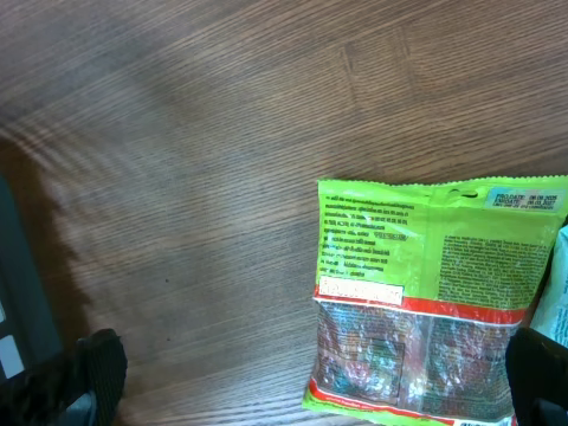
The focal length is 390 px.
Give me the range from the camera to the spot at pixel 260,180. 262 millimeters.
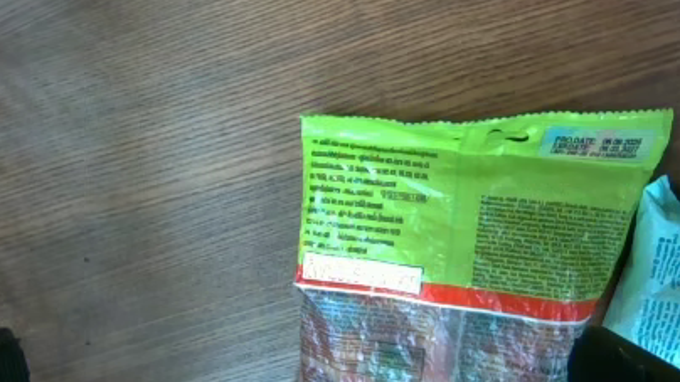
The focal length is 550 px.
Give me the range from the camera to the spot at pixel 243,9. 245 millimeters.
